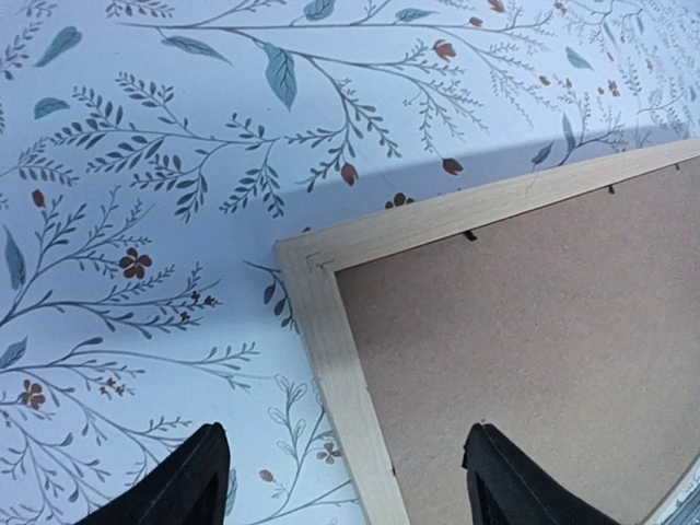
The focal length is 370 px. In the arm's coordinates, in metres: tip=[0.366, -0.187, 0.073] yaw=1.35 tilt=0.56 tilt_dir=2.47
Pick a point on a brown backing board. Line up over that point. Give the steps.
Brown backing board: pixel (550, 328)
Spot straight below the gripper: (314, 391)
Offset right in the picture ≈ 0.126 m
Offset up in the picture ≈ 0.017 m
Picture right, in the arm's axes = (cos(yaw), sin(yaw)) = (cos(1.35), sin(1.35)) = (0.219, 0.976)
Picture up, in the arm's axes = (-sin(yaw), cos(yaw)) = (-0.976, 0.219)
Move = offset right × picture right + offset up × picture up = 0.126 × (0.219, 0.976) + 0.017 × (-0.976, 0.219) = (0.011, 0.127) m
New position = tip + move = (0.366, -0.187) + (0.011, 0.127) = (0.377, -0.060) m
Distance to move = √(0.011² + 0.127²) = 0.127 m
Lined up before moving (within 0.02 m)? 0.127 ≥ 0.02, so no
